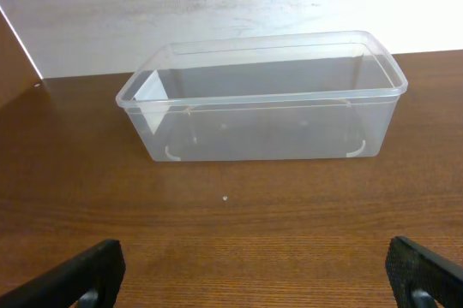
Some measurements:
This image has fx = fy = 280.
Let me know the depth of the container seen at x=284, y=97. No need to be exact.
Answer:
roughly 29 cm
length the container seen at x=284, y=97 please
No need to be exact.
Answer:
roughly 30 cm
